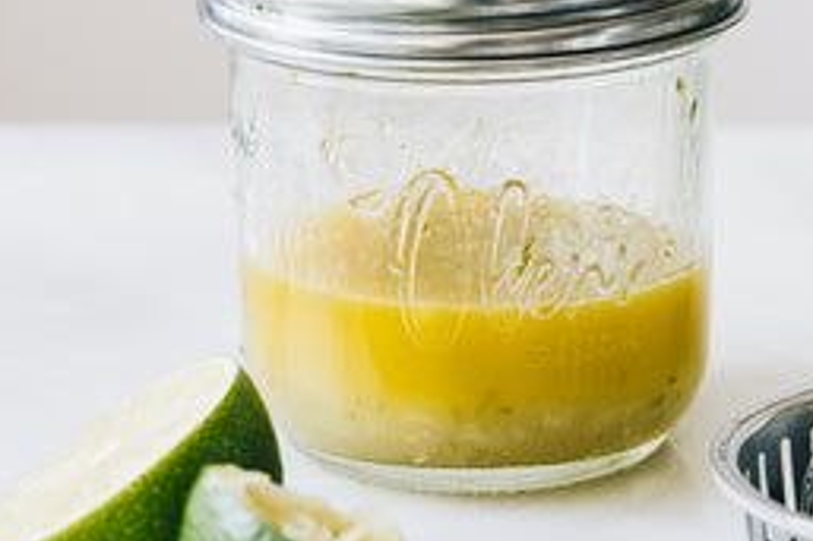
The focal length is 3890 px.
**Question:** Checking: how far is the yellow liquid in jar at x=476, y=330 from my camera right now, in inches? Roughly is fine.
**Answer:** That's 26 inches.

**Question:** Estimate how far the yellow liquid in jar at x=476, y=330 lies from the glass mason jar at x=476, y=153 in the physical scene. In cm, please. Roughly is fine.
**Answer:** Just about 3 centimetres.

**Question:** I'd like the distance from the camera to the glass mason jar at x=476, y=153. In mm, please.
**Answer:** Looks like 669 millimetres.

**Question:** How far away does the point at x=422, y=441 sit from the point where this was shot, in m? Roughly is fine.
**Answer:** Depth: 0.66 metres.

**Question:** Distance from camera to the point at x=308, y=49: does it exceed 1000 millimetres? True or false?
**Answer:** False.

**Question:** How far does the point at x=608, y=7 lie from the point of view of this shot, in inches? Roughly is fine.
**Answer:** I'd say 26 inches.

